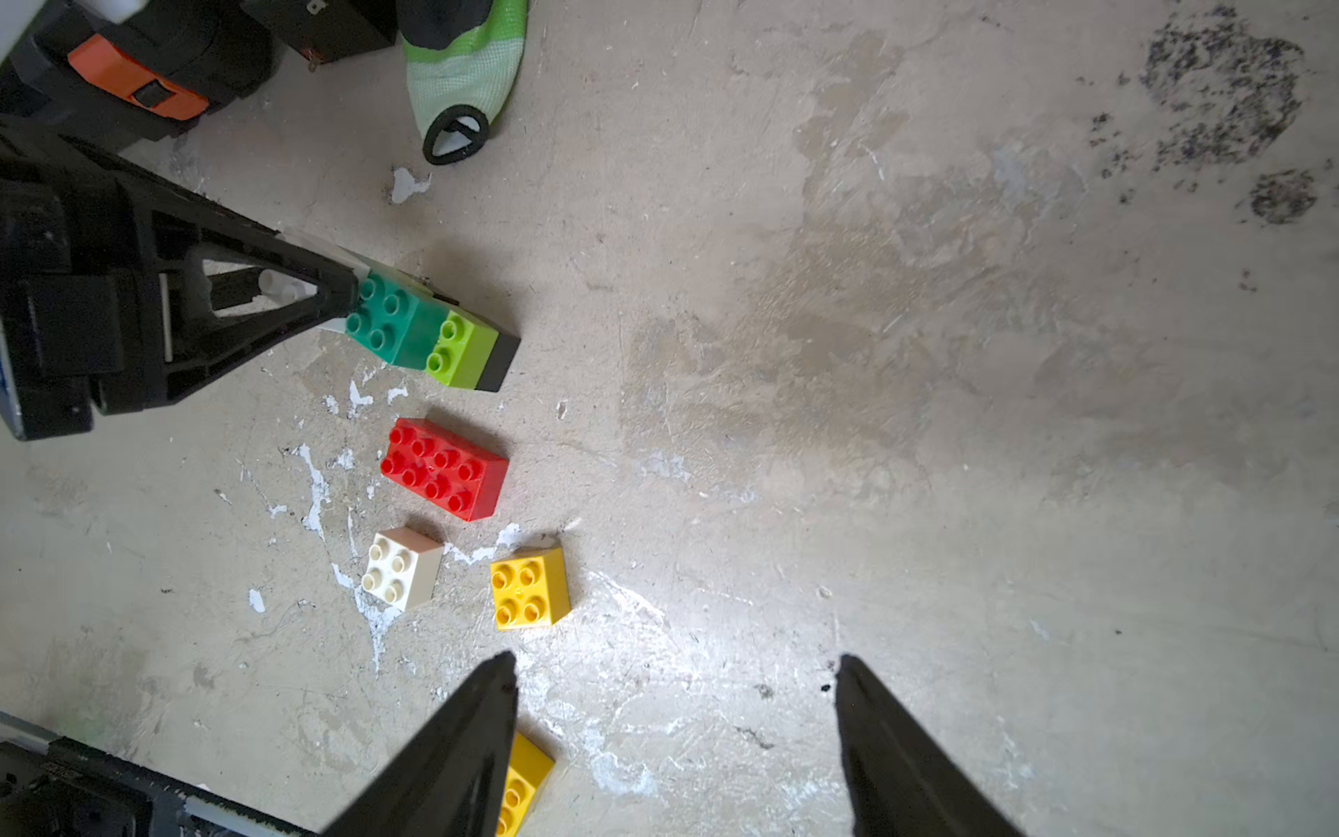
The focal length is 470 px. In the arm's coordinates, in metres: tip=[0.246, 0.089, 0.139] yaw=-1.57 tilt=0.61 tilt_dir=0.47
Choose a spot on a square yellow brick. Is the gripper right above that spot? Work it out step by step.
Square yellow brick: pixel (527, 577)
Going straight down, the gripper lands at: (752, 553)
Error right in the picture ~ -0.108 m
Error up in the picture ~ -0.015 m
Picture right, in the arm's axes = (cos(yaw), sin(yaw)) = (cos(-1.57), sin(-1.57)) = (0.001, -1.000)
Picture up, in the arm's axes = (-sin(yaw), cos(yaw)) = (1.000, 0.001)
Move = error right * picture right + error up * picture up = -0.108 * (0.001, -1.000) + (-0.015) * (1.000, 0.001) = (-0.015, 0.108) m
Target = tip + move = (0.246, 0.089) + (-0.015, 0.108) = (0.231, 0.197) m
Distance to move = sqrt((-0.015)**2 + 0.108**2) = 0.109 m
Lined up (within 0.02 m)? 0.109 >= 0.02, so no
